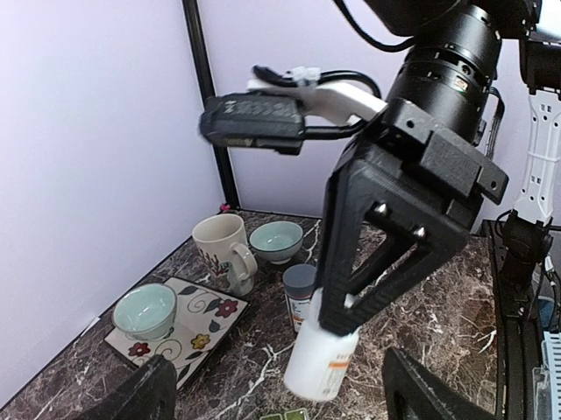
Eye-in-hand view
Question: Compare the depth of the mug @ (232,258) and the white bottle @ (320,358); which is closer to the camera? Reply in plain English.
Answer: Of the mug @ (232,258) and the white bottle @ (320,358), the lower depth value goes to the white bottle.

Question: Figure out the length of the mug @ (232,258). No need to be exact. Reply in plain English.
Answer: Lengthwise, the mug @ (232,258) comes in at around 16 centimeters.

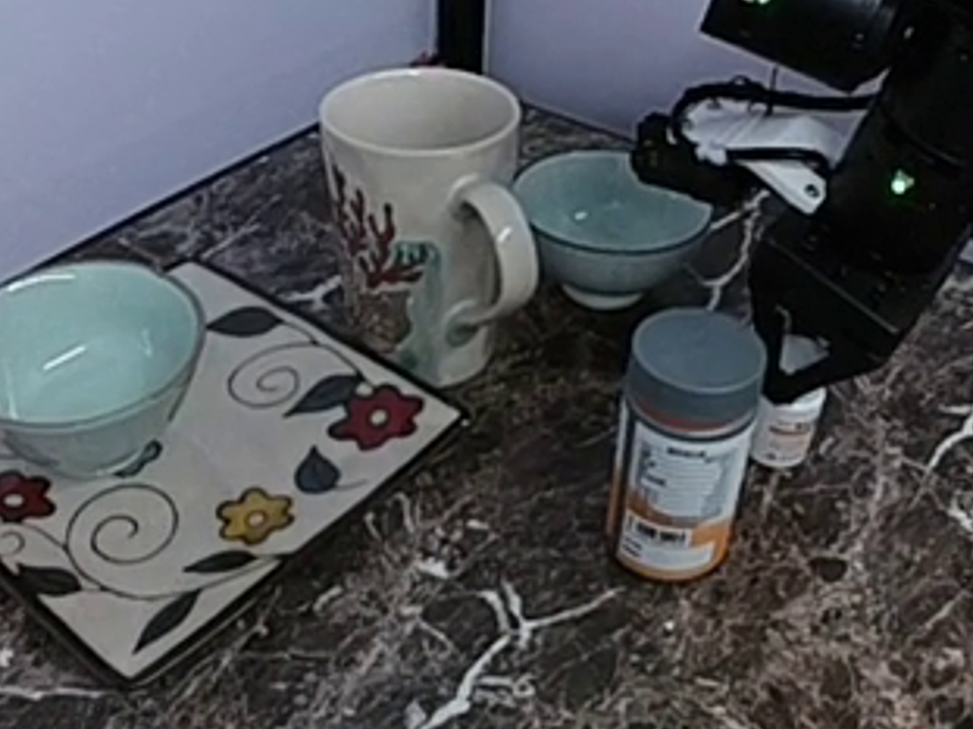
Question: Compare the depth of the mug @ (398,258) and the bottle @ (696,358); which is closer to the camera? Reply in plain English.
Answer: Of the mug @ (398,258) and the bottle @ (696,358), the lower depth value goes to the bottle.

